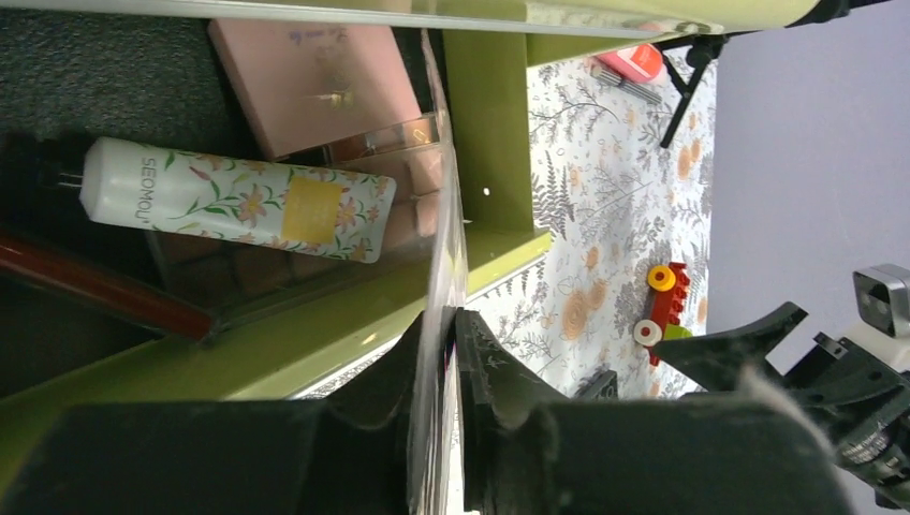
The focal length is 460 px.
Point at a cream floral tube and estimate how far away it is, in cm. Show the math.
Location: (292, 208)
Edge pixels: (231, 239), (242, 160)
Apparent size = sqrt((242 - 231)**2 + (239 - 160)**2) = 80 px
Real size ~ 2.6 cm
Depth = focal length * real size / apparent size = 460 * 2.6 / 80 = 14.9 cm
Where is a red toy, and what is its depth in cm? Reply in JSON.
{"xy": [658, 327], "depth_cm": 50.0}
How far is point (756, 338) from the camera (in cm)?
37.9
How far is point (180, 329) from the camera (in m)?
0.156
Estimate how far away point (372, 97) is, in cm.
19.1
